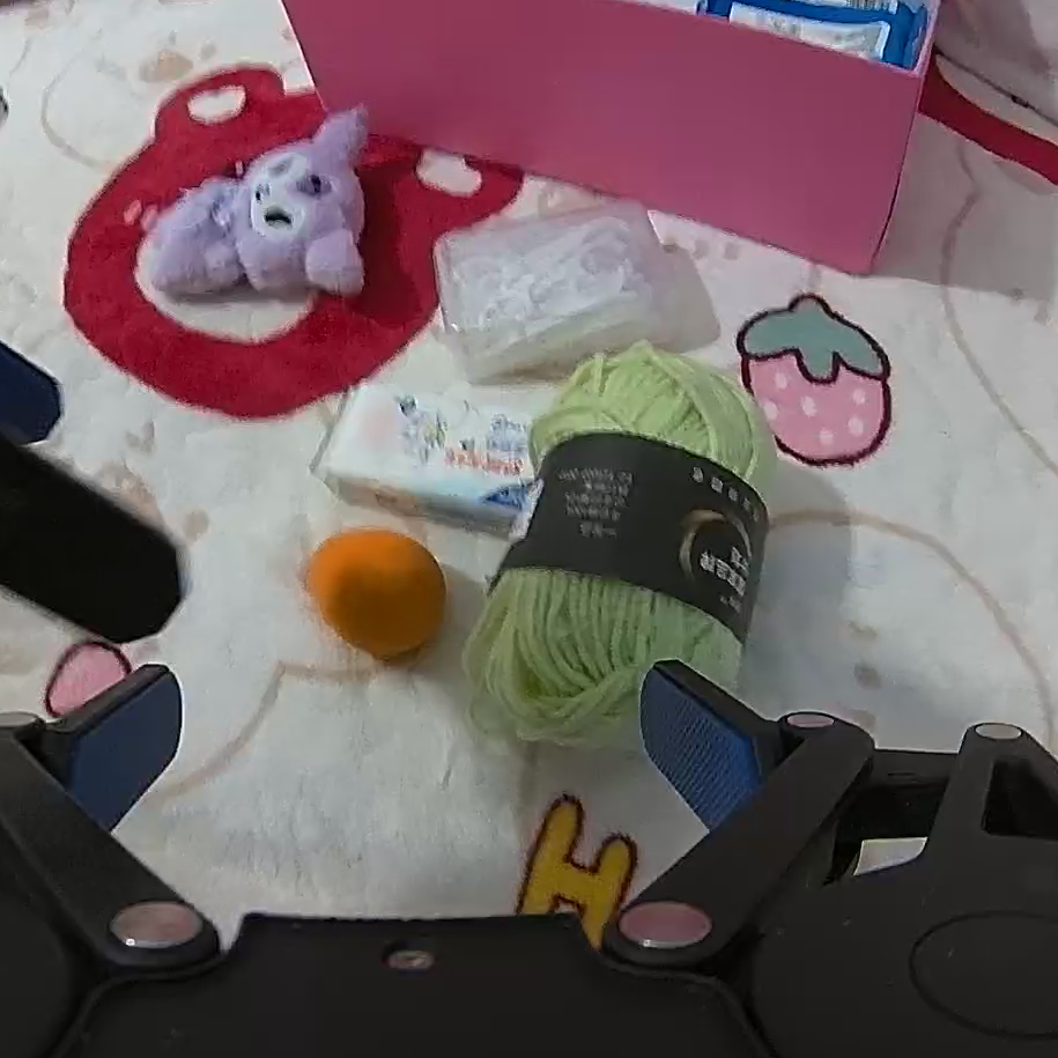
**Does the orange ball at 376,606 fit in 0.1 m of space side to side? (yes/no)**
yes

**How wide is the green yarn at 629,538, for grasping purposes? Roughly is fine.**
about 6 cm

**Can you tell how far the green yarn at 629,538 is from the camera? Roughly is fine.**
about 19 cm

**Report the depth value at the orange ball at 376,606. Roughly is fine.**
about 24 cm

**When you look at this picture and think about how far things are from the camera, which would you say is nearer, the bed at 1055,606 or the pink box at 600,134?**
the bed

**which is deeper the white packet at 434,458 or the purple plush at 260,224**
the purple plush

